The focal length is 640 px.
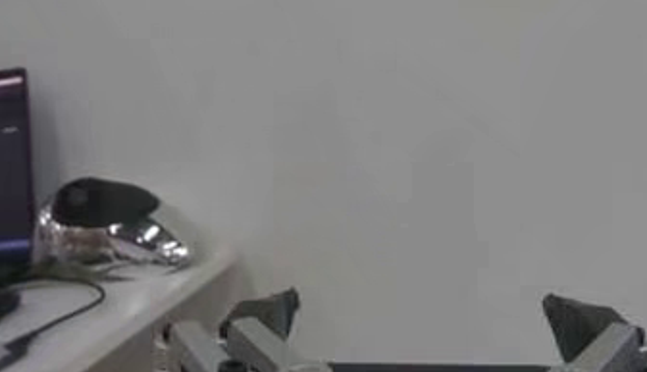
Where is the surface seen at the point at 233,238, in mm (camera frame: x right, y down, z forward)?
(-109, 64, 816)

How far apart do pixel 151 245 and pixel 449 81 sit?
39.3cm

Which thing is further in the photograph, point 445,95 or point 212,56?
point 212,56

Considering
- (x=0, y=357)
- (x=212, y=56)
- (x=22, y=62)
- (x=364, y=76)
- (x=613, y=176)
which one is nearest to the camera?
(x=0, y=357)

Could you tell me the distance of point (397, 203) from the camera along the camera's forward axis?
75.1 centimetres

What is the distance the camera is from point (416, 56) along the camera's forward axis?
722 mm

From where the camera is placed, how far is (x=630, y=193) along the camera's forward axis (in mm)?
673

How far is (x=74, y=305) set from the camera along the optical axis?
655 mm

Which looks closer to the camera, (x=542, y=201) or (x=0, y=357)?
(x=0, y=357)

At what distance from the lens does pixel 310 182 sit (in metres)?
0.778

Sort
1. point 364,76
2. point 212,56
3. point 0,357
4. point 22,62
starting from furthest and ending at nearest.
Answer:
point 22,62 → point 212,56 → point 364,76 → point 0,357

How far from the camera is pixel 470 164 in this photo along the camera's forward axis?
720 mm

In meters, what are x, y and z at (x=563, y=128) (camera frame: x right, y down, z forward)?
(0.270, -0.065, 0.684)

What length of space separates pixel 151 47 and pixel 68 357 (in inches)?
16.73

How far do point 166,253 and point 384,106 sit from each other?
0.303 m

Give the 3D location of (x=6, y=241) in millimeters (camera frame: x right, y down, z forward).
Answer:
(-397, 69, 858)

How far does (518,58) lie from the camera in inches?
27.10

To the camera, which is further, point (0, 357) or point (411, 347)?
point (411, 347)

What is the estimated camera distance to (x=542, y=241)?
709mm

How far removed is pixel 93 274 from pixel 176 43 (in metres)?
0.292

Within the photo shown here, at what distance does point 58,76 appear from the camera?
860 mm

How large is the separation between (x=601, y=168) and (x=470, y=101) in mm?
165

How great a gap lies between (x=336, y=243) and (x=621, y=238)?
33.2cm
